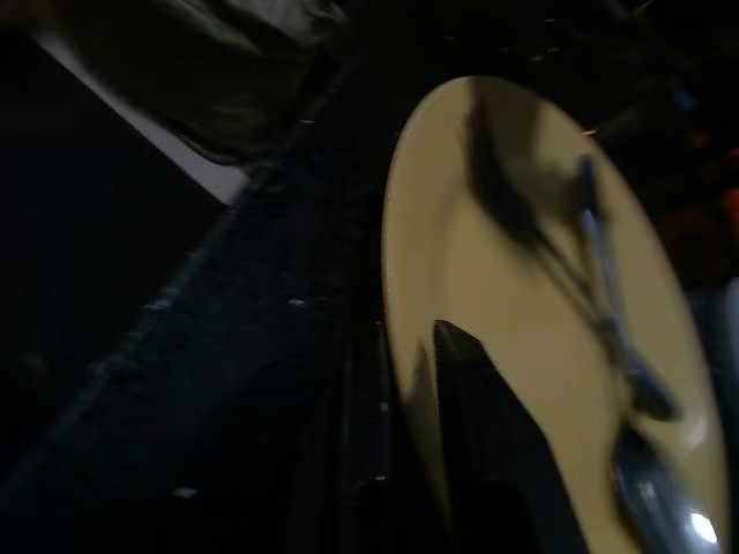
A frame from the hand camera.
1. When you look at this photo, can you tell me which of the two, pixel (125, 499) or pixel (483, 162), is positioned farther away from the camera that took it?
Looks like pixel (483, 162).
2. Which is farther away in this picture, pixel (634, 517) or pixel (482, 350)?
Probably pixel (634, 517).
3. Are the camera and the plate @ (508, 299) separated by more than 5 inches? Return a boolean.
True
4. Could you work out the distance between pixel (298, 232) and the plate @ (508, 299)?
Straight line: 3.0 inches.
